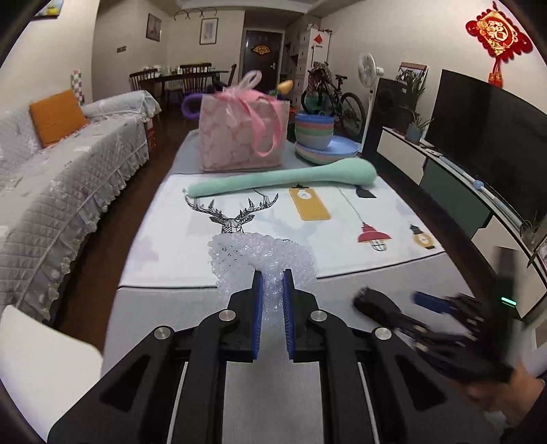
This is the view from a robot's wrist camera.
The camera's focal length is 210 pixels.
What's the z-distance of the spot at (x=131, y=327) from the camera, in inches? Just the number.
7.4
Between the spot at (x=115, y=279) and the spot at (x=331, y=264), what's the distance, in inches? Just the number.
30.9
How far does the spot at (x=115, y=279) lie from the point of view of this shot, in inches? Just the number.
24.5
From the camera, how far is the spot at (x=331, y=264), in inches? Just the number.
12.0
